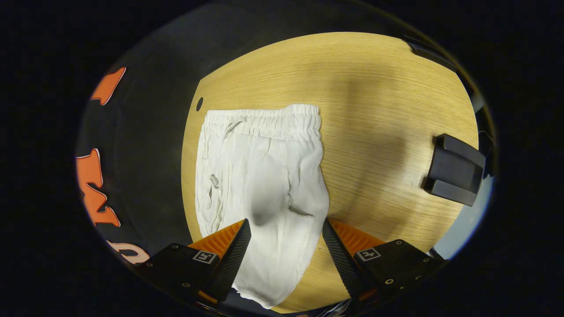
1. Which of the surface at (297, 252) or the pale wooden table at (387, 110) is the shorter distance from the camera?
The pale wooden table at (387, 110).
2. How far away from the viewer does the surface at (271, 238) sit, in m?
0.18 m.
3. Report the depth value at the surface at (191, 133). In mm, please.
444 mm.
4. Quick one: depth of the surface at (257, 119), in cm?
19 cm.
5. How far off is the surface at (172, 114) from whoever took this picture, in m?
0.42 m.
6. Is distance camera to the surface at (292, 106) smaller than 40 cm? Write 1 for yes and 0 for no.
1
